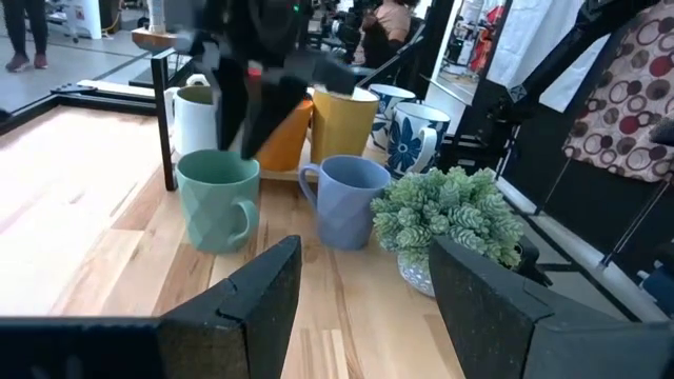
To increase the gap between the yellow mug at (342, 112) and the green mug at (218, 199) by moving only the yellow mug at (342, 112), do I sweep it right or left in the image? -> Right.
If I nudge the orange mug at (279, 156) away from the potted spiky plant, which way does it travel in the photo, right or left? -> Left.
If the camera wanted to lean toward the potted spiky plant, which way would it lean, right or left? -> Right.
Which side of the photo, top or bottom, should a crop start from so that the blue-grey mug at (350, 222) disappears before the orange mug at (279, 156)? -> Bottom.
If you faced the camera, which of your ears, left or right, would be nearer to the green mug at (218, 199)? -> Right.
